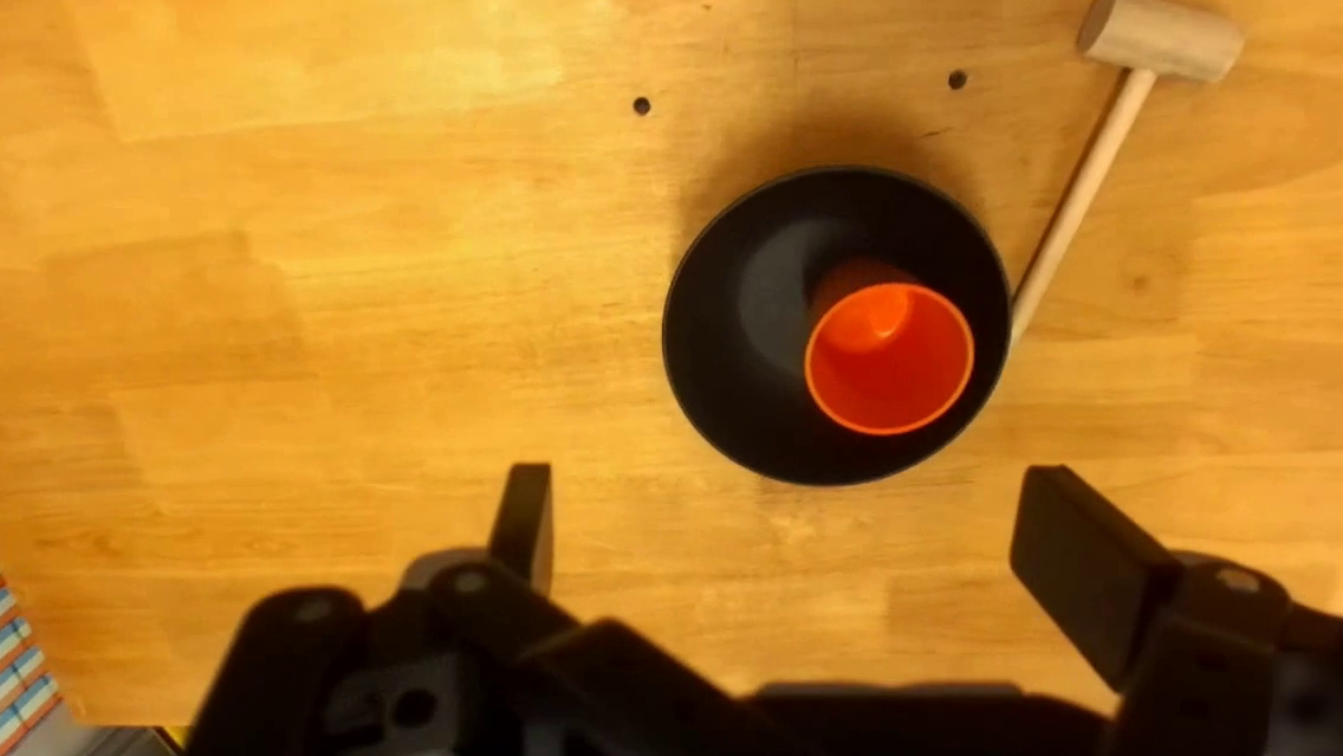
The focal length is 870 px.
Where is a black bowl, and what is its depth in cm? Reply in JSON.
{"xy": [826, 217], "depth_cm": 46.8}
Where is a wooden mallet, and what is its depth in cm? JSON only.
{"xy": [1152, 36], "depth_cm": 39.5}
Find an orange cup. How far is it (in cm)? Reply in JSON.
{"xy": [889, 355], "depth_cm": 48.8}
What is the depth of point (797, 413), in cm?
50.7
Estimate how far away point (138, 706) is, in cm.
70.4
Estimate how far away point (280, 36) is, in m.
0.463
